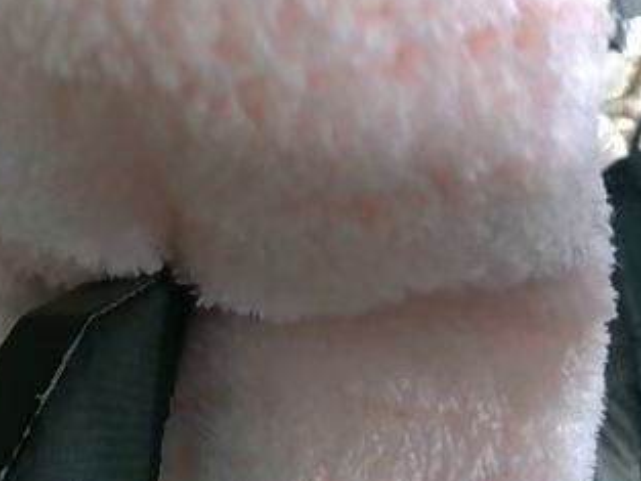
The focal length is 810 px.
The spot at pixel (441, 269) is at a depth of 3.2 in.
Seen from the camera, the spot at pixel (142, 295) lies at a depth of 3.1 in.
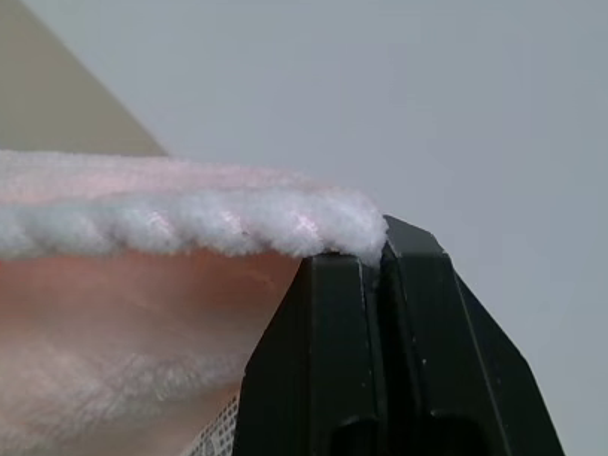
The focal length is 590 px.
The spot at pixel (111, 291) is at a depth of 3.9 in.
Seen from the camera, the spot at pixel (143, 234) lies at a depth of 3.1 in.
